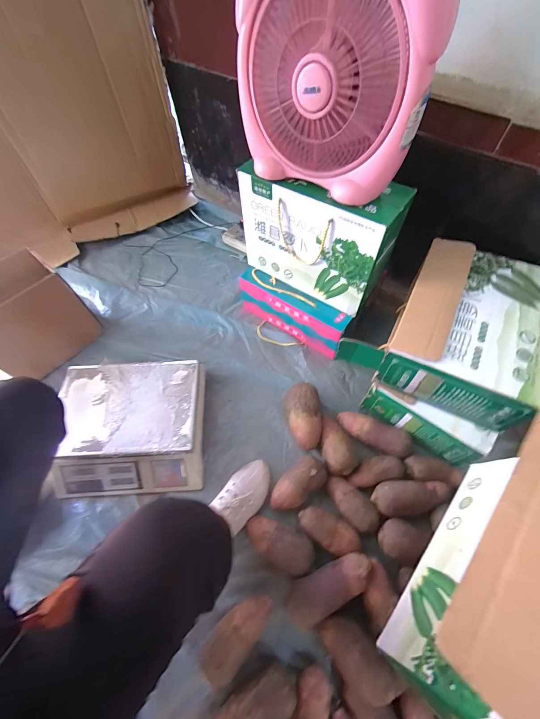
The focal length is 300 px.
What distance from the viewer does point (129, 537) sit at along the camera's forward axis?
317 millimetres

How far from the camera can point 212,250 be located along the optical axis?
1.146 metres

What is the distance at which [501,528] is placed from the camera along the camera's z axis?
0.999 feet

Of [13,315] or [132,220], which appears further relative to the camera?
[132,220]

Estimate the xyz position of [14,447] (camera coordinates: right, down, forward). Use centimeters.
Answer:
(-41.9, 14.5, 49.7)

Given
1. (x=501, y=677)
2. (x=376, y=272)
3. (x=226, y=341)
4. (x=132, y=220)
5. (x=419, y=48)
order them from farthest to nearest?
(x=132, y=220) > (x=226, y=341) > (x=376, y=272) > (x=419, y=48) > (x=501, y=677)

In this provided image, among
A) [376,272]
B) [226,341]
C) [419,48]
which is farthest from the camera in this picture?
[226,341]

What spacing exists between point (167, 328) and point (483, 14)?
986mm

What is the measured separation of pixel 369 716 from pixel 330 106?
1.002m

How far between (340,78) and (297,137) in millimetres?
110

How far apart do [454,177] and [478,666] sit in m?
1.051

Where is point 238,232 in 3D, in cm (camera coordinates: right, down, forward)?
(-11.8, -47.8, 113.5)

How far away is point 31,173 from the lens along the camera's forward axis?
1106mm

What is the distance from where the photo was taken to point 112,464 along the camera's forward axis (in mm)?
694

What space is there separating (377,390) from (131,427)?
578 millimetres

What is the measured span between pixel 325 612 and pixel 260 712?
0.564ft

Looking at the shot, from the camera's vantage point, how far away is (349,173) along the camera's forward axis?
0.569 meters

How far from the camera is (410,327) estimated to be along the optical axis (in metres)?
0.620

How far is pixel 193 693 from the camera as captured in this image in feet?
1.824

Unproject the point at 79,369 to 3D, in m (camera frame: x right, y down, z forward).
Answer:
(-0.492, 0.025, 0.782)

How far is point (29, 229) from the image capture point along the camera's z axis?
1331mm

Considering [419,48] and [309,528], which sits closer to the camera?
[419,48]

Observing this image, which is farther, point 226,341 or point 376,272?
point 226,341
